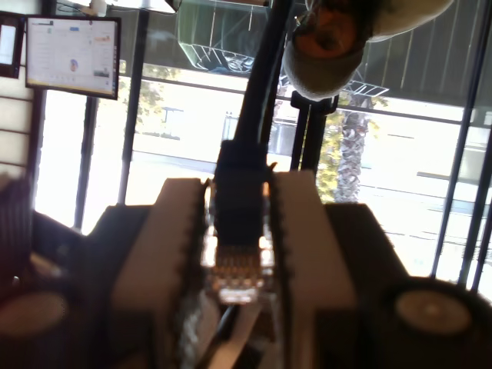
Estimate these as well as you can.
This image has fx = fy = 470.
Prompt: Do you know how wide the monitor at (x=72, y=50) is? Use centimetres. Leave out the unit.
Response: 31.1

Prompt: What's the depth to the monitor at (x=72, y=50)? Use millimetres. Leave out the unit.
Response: 2014

